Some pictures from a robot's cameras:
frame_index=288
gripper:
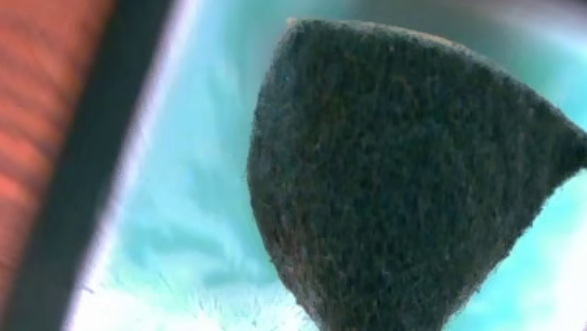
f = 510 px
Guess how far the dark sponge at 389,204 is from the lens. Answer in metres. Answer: 0.076 m
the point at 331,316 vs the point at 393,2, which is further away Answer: the point at 393,2
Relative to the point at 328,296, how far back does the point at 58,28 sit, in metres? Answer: 0.096 m
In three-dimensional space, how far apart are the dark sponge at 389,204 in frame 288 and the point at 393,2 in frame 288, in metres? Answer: 0.111 m
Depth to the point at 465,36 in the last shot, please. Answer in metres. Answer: 0.167 m
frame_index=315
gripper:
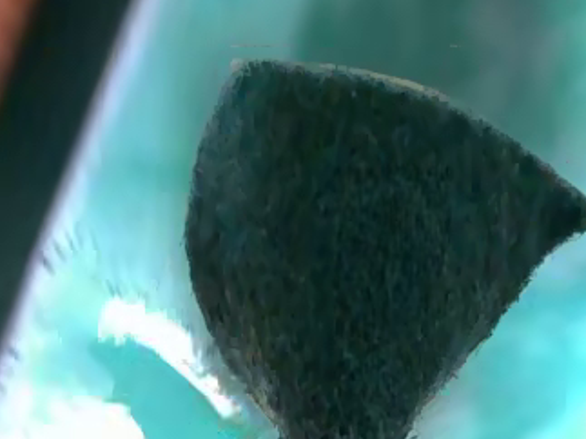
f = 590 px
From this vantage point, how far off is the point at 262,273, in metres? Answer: 0.077 m
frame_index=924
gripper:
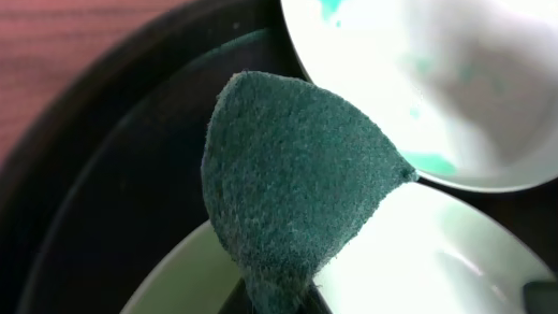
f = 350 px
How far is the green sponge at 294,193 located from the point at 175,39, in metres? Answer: 0.113 m
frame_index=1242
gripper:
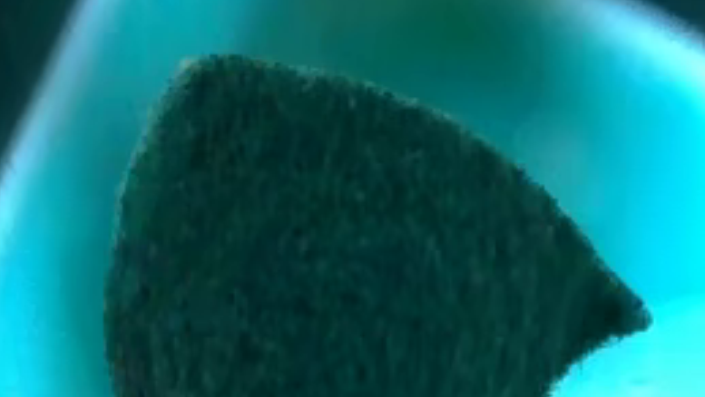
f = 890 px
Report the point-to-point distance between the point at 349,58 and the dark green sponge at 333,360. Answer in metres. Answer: 0.104 m
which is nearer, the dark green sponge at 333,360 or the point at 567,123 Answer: the dark green sponge at 333,360
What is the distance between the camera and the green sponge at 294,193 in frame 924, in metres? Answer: 0.078 m
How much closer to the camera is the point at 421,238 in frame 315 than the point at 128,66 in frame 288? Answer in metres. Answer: 0.091 m
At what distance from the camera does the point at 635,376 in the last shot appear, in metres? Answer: 0.182 m
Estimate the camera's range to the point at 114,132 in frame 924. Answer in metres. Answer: 0.143 m
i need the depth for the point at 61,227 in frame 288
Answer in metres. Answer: 0.169 m
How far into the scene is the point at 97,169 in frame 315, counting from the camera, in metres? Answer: 0.143 m
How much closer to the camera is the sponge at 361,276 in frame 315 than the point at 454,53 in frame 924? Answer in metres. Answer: 0.118 m
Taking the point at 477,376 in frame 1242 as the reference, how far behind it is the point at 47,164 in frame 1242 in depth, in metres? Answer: 0.074 m
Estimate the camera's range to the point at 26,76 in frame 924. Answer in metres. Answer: 0.153 m
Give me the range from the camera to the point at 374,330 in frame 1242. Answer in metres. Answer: 0.079 m
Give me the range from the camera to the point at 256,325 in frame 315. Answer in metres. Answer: 0.077 m
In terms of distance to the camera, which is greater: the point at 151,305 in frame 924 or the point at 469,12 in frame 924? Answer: the point at 469,12 in frame 924
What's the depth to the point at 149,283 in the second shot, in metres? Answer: 0.144 m
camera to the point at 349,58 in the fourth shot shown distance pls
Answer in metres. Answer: 0.173 m
